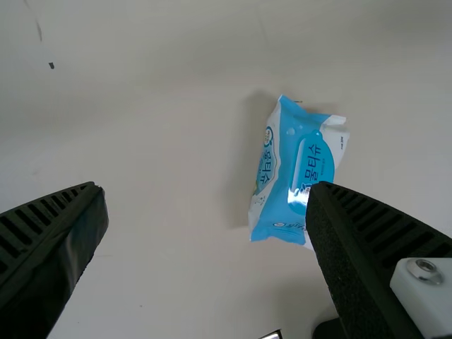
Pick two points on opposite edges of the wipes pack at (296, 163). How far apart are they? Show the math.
Real size ≈ 13.8 cm
Edge pixels: (273, 237), (313, 113)
Size in the image = √((313 − 273)² + (237 − 113)²) = 130 px
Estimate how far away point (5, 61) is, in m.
0.260
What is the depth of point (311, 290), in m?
0.308
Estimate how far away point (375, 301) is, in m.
0.063
